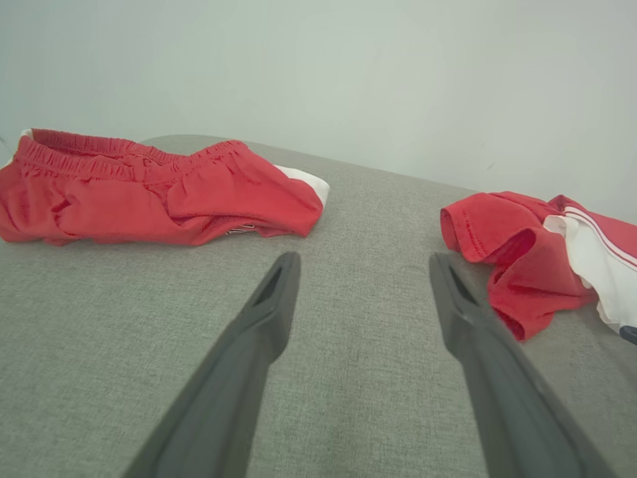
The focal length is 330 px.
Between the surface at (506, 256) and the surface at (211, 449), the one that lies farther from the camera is the surface at (506, 256).
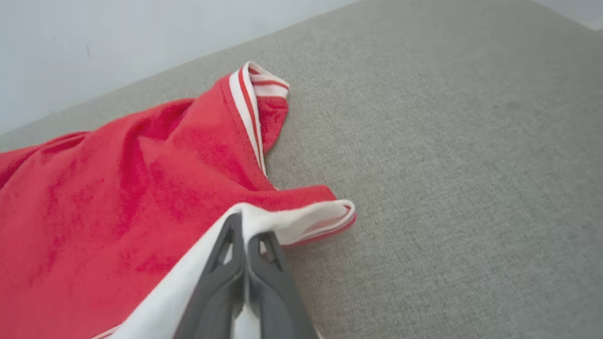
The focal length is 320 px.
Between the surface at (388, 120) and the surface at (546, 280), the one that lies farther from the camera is the surface at (388, 120).
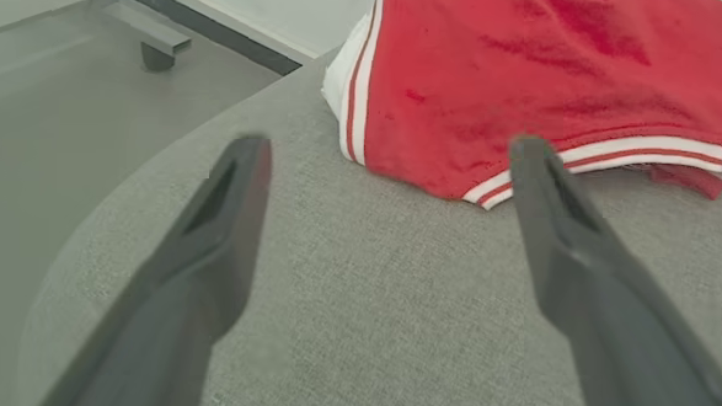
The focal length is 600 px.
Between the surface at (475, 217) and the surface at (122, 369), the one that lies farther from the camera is the surface at (475, 217).
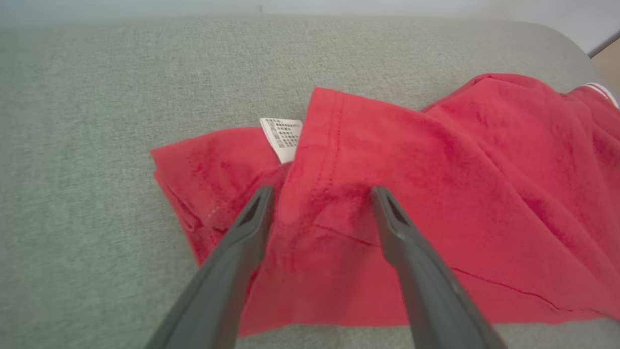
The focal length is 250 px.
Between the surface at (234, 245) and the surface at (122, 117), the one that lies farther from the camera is the surface at (122, 117).
